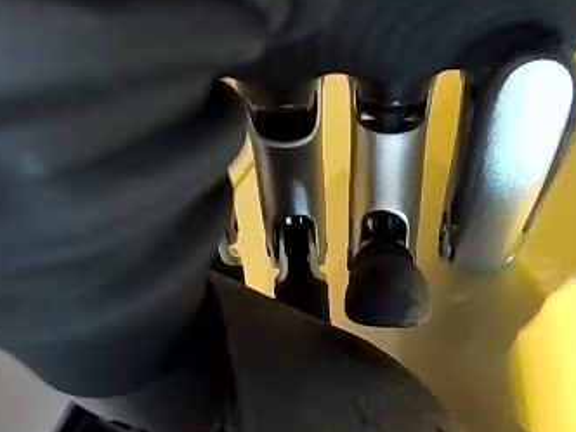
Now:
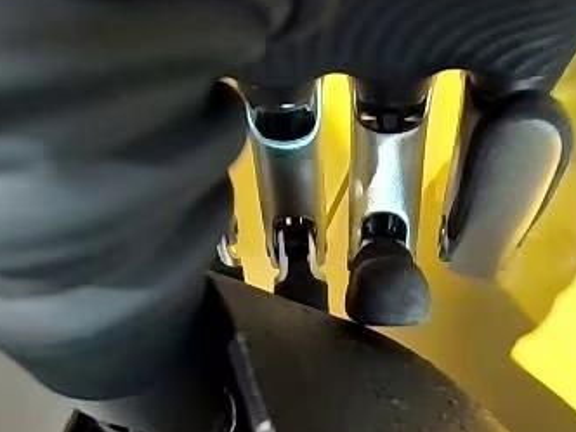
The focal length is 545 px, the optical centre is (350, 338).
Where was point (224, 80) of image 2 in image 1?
on the gripper
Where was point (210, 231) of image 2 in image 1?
on the gripper
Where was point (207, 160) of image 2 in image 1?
on the gripper
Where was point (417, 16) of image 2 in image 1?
on the gripper
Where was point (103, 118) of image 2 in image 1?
on the gripper
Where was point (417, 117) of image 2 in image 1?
on the gripper
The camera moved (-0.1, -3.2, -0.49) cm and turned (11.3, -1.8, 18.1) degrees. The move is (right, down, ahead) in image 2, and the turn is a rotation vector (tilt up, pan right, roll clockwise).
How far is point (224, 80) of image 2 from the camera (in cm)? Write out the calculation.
Match in image 1: it moves with the camera, so can't triangulate
Estimated depth: about 6.0 cm
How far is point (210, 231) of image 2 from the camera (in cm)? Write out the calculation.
Match in image 1: it moves with the camera, so can't triangulate
Estimated depth: about 6.8 cm
